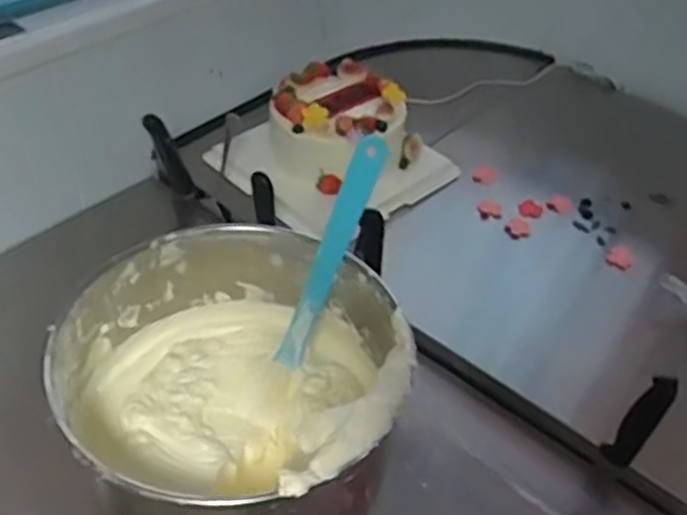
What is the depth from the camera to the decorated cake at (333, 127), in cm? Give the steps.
Edges: (270, 138), (420, 139)
Real size across the view ≈ 18.1 cm
Apparent size = √((420 − 270)² + (139 − 138)²) = 150 px
Focal length ≈ 730 px
Distance = focal length × real size ÷ apparent size = 730 × 18.1 ÷ 150 = 88.1 cm
